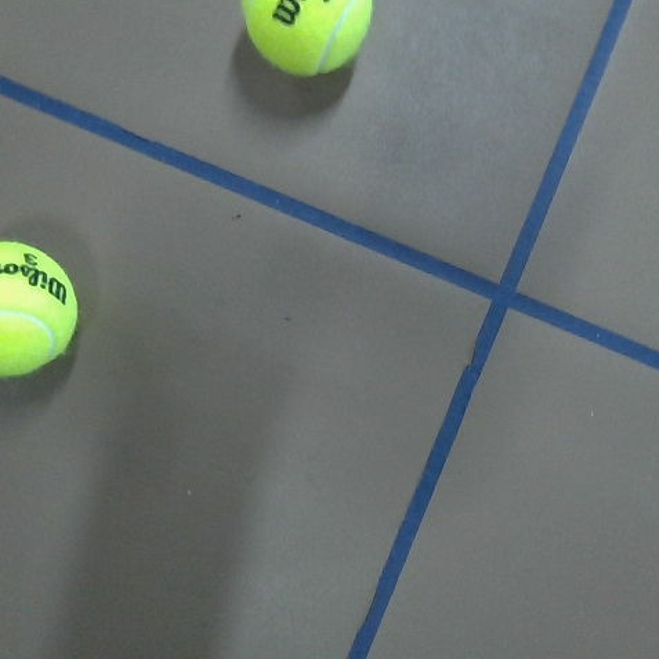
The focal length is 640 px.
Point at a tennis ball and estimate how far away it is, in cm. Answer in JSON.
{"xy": [2, 300], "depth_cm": 30.4}
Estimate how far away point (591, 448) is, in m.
0.366
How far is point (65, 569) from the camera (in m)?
0.359
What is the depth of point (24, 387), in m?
0.363
